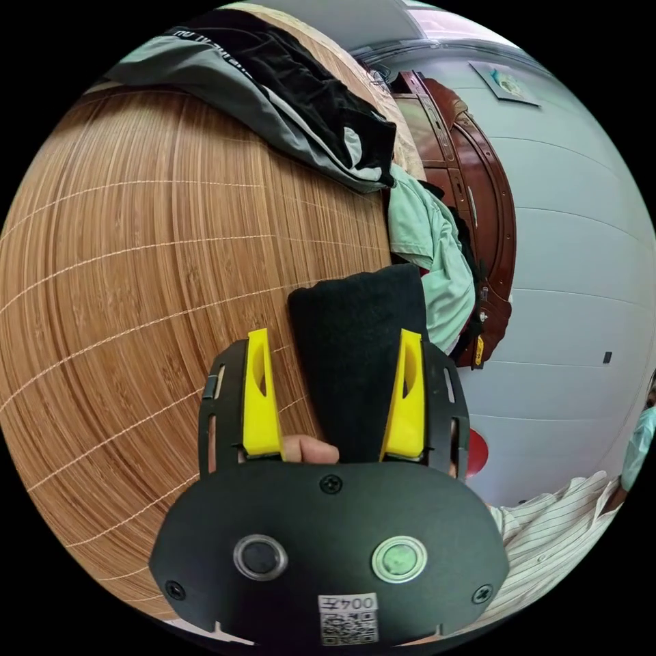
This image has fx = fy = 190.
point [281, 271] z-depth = 22 cm
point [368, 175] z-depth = 32 cm
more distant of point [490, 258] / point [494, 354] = Point [494, 354]
